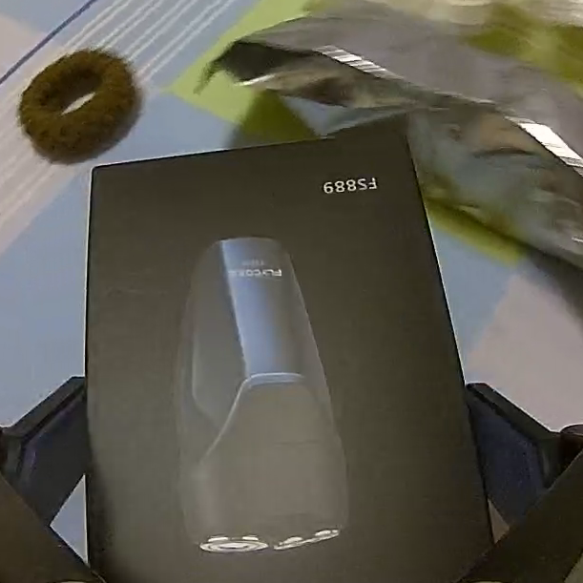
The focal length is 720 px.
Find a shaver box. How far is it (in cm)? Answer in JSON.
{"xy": [283, 435], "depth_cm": 11.3}
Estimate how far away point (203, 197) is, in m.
0.14
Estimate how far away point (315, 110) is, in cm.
20.9
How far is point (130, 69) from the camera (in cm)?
25.7
